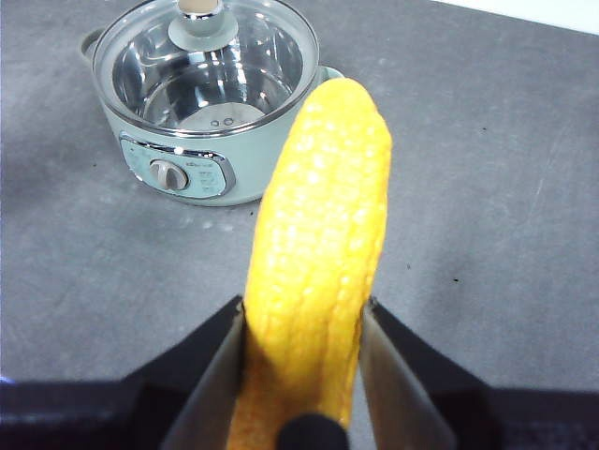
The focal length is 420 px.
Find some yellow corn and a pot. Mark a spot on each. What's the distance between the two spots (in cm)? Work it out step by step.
Yellow corn: at (319, 236), depth ≈ 10.9 cm
Pot: at (202, 82), depth ≈ 55.0 cm
Offset across the image ≈ 23.3 cm
Depth offset = 55.0 - 10.9 = 44.1 cm
Straight-line distance = √(offset across the image² + depth offset²) = √(23.3² + 44.1²) = 49.9 cm
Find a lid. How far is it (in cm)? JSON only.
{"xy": [246, 67], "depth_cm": 54.0}
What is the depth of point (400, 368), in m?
0.091
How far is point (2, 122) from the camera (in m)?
0.570
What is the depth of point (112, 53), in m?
0.459
